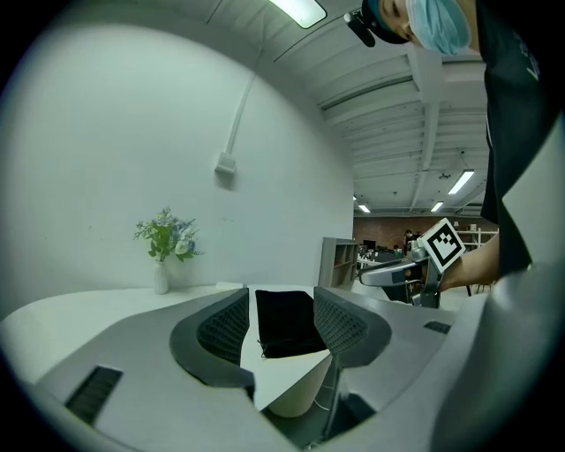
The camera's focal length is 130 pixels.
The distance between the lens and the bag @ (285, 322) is 37 cm.
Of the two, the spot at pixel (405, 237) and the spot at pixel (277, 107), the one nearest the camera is the spot at pixel (277, 107).
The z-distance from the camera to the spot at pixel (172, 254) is 45 cm.
